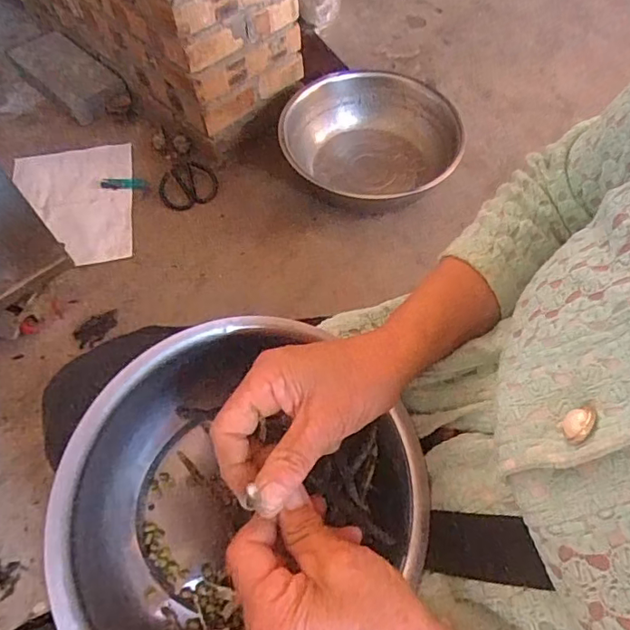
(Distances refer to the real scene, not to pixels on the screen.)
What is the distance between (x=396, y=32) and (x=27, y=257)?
96.8 cm

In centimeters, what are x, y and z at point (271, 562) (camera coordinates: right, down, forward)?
(-1.9, 11.6, 27.1)

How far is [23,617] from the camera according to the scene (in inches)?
27.31

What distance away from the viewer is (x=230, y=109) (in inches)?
37.43

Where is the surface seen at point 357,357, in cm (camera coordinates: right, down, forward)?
(2.5, 2.3, 30.0)

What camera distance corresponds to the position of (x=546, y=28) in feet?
3.898

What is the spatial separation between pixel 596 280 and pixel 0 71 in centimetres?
135.5

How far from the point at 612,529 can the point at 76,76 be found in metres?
1.211

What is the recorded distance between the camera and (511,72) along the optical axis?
3.718ft

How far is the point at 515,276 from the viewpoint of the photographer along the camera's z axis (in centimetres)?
34.7

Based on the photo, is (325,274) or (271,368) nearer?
(271,368)

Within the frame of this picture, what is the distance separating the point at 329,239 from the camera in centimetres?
92.3

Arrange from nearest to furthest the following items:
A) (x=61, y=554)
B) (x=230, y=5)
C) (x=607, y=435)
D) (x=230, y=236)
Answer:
(x=607, y=435) < (x=61, y=554) < (x=230, y=5) < (x=230, y=236)

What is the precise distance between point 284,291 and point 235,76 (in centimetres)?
39.1

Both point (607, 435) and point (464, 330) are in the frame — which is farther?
point (464, 330)

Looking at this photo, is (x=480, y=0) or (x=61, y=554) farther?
(x=480, y=0)

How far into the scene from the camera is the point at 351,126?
1025 mm

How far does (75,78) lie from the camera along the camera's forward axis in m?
1.094

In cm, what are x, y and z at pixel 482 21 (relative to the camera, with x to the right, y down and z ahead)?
(42.3, -74.5, 122.8)

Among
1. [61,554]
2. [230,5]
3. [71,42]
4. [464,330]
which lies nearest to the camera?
[61,554]

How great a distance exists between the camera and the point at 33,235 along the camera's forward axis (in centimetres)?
73.4

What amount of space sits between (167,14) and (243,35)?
5.79 inches

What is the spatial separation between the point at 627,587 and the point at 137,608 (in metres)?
0.245
